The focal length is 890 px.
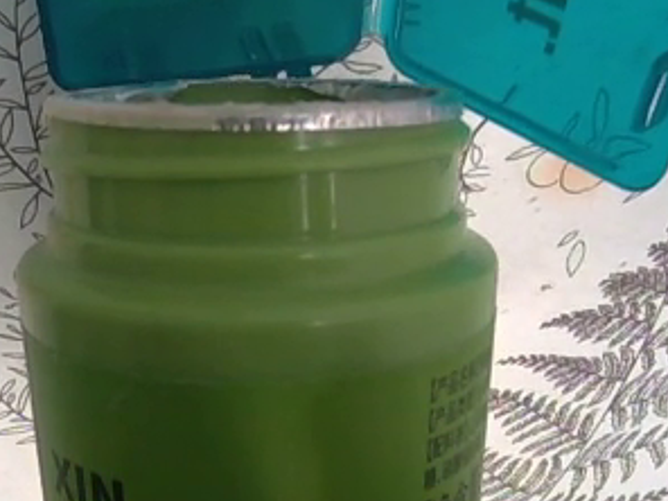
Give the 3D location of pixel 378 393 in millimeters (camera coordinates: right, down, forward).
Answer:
(4, 12, 76)

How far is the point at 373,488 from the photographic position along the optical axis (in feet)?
0.257

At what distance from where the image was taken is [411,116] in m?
0.077

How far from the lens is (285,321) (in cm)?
7.2

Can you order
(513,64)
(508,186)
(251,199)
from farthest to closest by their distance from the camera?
(508,186)
(513,64)
(251,199)

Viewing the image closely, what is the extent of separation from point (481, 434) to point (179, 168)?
4.2 cm

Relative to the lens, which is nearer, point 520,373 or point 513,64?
point 513,64

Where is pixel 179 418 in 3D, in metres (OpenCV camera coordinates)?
(-0.013, 0.014, 0.074)

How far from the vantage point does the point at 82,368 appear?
0.077 metres

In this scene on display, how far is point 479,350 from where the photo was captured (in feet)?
0.280

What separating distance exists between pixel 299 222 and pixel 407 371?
0.053 ft

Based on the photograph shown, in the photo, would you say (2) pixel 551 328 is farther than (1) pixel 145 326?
Yes

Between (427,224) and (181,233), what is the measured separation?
0.022 meters

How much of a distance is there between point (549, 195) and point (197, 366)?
110 mm

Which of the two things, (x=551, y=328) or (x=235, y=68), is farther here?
(x=551, y=328)

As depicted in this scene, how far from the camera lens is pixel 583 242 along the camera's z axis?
0.178m

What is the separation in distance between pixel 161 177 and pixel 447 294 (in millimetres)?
27

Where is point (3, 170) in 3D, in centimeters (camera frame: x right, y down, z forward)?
(-5.2, -1.3, 13.9)

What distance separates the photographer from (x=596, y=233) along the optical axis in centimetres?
17.7

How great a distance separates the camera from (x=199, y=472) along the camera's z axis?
75 millimetres

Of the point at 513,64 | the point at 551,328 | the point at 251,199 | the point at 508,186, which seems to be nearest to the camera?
the point at 251,199

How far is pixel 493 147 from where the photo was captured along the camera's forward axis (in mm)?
158
